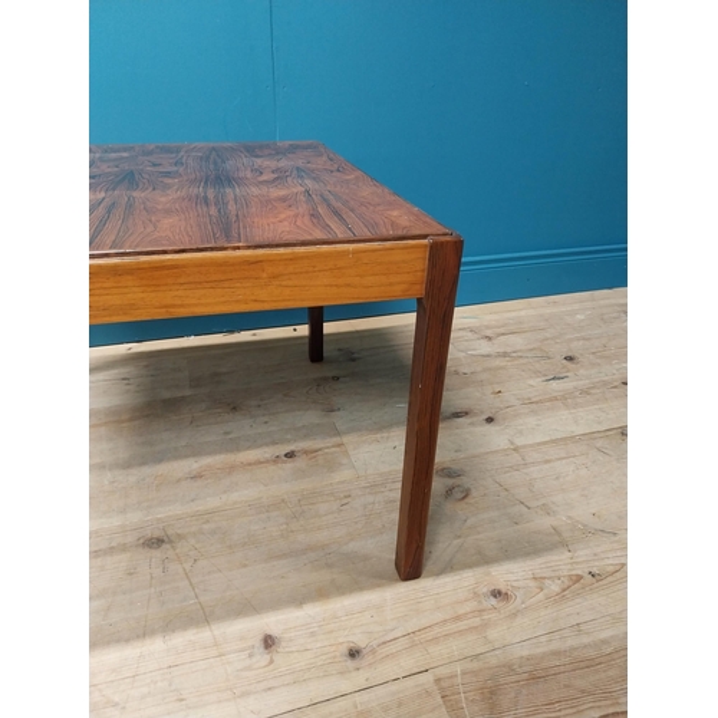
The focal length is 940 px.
true length of the table leg foot @ x=425, y=402: 45 cm
spatial distance the table apron @ x=253, y=280 to the table leg foot @ x=425, y=402: 29 cm
camera-to-table leg foot @ x=425, y=402 distance: 125 cm
